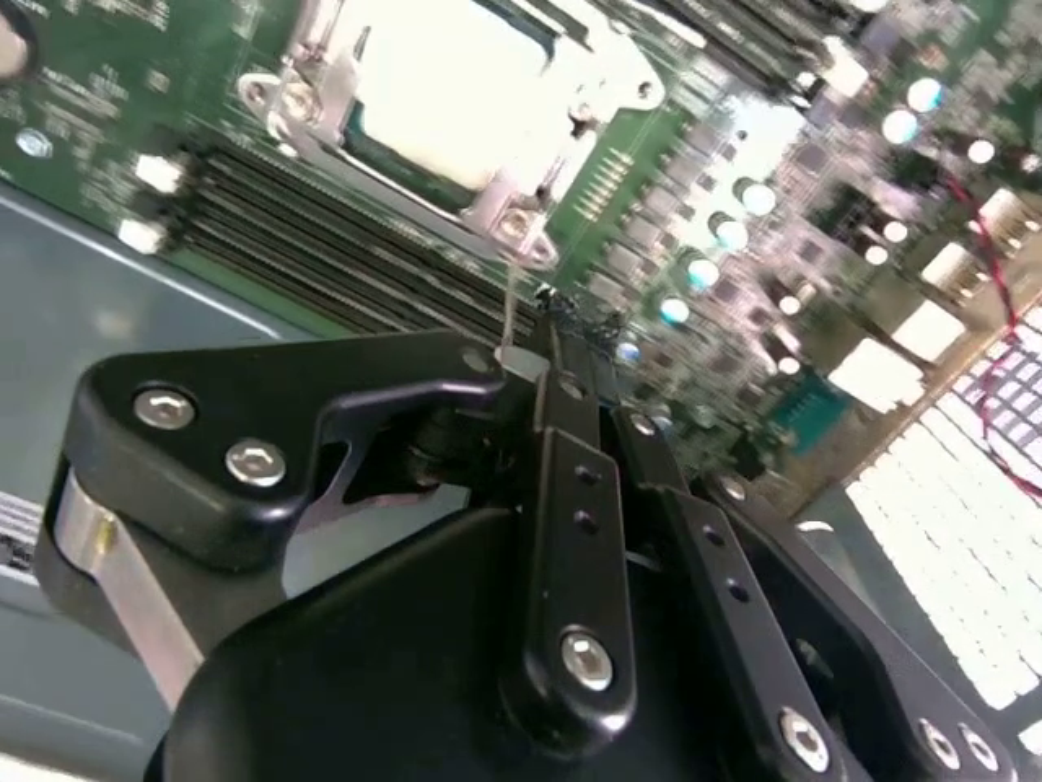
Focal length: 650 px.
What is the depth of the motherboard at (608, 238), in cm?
18.7
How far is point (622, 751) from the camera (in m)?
0.063
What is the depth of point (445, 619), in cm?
6.8
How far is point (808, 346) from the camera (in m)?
0.214
